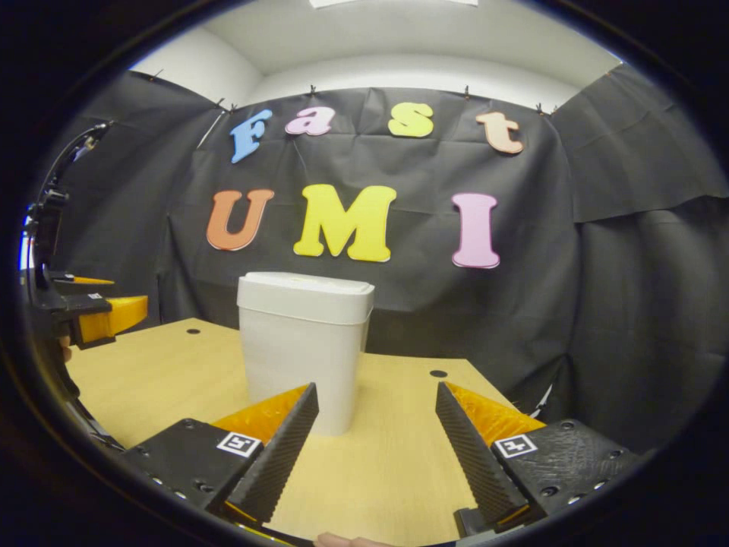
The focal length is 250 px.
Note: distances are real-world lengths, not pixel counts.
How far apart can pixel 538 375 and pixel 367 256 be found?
85.6 cm

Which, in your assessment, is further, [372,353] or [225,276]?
[225,276]

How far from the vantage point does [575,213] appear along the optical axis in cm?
65.9

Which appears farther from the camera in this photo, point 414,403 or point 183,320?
point 183,320

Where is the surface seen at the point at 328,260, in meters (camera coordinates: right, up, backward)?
(-0.129, 0.054, -0.858)

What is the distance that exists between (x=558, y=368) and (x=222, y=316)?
142.0 centimetres

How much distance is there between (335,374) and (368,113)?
3.669 ft

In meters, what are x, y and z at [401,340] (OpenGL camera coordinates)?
(0.126, -0.264, -0.806)

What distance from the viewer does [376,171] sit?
0.850 metres

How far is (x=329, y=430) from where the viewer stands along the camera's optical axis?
13.30 inches

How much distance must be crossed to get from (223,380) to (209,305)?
564 millimetres

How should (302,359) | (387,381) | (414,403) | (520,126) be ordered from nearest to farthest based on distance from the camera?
(302,359)
(414,403)
(387,381)
(520,126)

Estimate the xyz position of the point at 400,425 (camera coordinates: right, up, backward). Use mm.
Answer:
(65, -338, -385)

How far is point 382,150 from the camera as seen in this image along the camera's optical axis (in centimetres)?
85.2

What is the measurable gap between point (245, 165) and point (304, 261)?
0.613m

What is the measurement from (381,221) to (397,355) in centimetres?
53.7

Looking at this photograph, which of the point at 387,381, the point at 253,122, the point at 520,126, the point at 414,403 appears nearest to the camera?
the point at 414,403

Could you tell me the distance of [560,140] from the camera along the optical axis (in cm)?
66.0

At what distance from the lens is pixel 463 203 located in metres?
0.773

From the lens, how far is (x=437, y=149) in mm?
817

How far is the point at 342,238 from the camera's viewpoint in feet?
2.792

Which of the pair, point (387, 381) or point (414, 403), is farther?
point (387, 381)

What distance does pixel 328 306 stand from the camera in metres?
0.311
